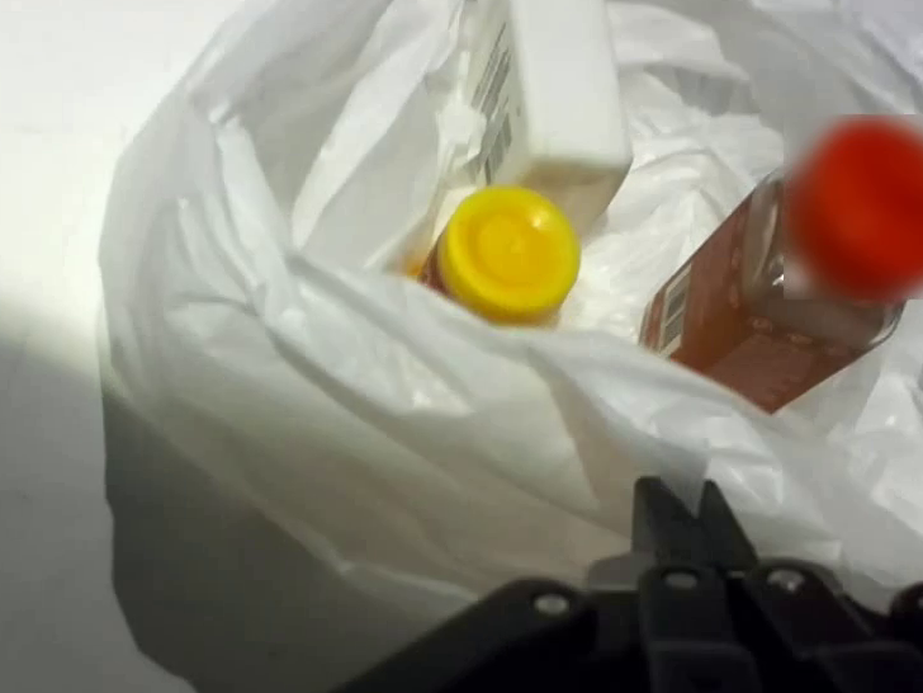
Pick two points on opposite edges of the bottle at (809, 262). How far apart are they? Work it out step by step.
True size ≈ 5.0 cm
Opposite edges: (744, 201), (886, 335)
Size in pixels = √((886 - 744)² + (335 - 201)²) = 195 px
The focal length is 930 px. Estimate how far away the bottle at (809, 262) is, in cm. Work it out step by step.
Depth = focal length · true size / size in pixels = 930 · 5.0 / 195 = 23.8 cm
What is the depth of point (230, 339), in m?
0.176
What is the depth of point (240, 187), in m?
0.182
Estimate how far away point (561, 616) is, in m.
0.117
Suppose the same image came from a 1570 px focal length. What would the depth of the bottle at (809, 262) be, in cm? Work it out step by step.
Depth = focal length · true size / size in pixels = 1570 · 5.0 / 195 = 40.3 cm
